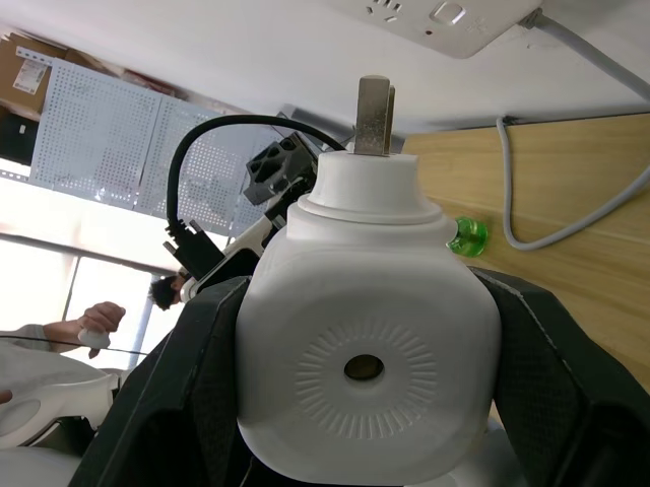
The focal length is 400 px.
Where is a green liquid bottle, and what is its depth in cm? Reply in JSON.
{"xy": [470, 240], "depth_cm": 46.2}
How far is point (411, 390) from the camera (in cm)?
8.3
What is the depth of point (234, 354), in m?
0.082
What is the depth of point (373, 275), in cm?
7.6
